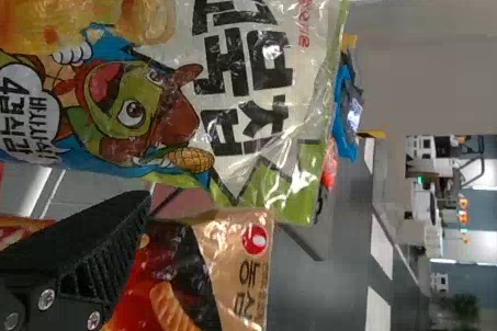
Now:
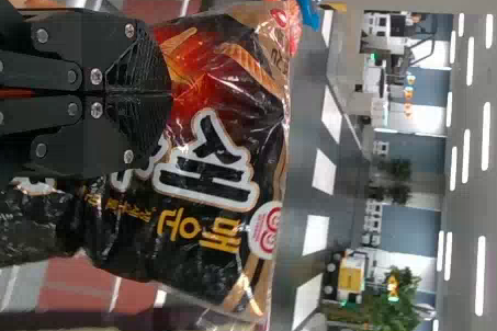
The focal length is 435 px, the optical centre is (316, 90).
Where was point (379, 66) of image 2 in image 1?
[427, 190]
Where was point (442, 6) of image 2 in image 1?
[486, 126]
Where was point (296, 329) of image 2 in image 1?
out of view
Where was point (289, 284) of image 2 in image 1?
out of view
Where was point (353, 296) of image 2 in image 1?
out of view
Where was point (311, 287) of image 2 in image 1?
out of view
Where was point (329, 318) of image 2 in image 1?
out of view
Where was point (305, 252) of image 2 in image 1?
out of view
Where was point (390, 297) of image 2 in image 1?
out of view
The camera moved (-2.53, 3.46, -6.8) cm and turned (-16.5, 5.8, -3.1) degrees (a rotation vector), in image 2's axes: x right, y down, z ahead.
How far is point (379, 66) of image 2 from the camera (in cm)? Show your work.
Match in image 1: (427, 190)
Lens distortion: small
Without the rotation = (427, 190) rotated by (16.5, -5.8, 3.1) degrees = (377, 67)
Disparity in x = 377 − 379 = -2 px, too small to triangulate
Estimated depth ≈ 703.4 cm
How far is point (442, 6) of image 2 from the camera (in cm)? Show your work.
Match in image 1: (486, 126)
Lens distortion: small
Without the rotation = (486, 126) rotated by (16.5, -5.8, 3.1) degrees = (440, 8)
Disparity in x = 440 − 442 = -2 px, too small to triangulate
Estimated depth ≈ 222.8 cm
